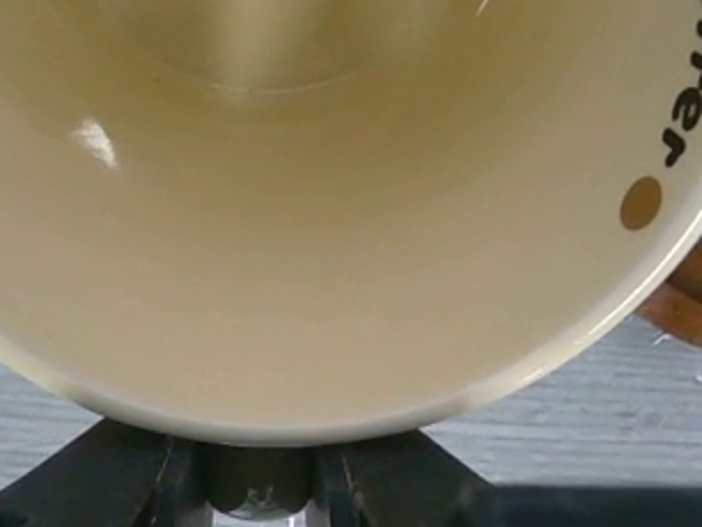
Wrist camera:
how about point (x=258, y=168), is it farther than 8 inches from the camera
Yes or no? No.
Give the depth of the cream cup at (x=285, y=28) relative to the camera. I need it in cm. 15.3 centimetres.
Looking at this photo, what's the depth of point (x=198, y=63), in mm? 154 millimetres.
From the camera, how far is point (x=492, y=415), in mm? 226 millimetres.
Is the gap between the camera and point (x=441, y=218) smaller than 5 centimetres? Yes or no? No.
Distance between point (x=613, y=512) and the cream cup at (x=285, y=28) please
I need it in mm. 130 millimetres.
